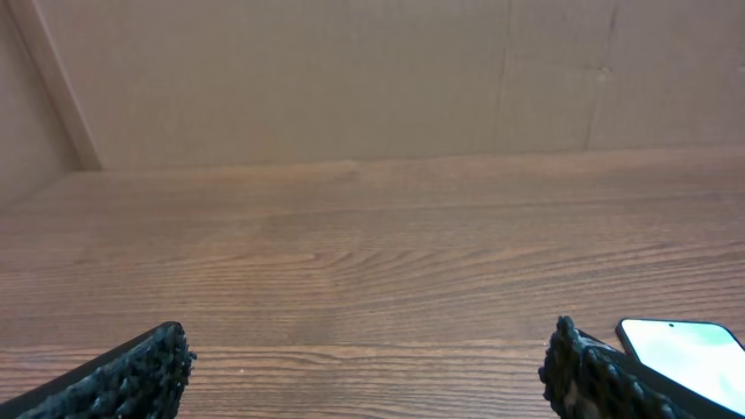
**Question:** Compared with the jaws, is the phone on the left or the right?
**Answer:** right

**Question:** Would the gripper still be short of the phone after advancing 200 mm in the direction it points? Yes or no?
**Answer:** no

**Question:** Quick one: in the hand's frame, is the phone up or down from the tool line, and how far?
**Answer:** down by 134 mm

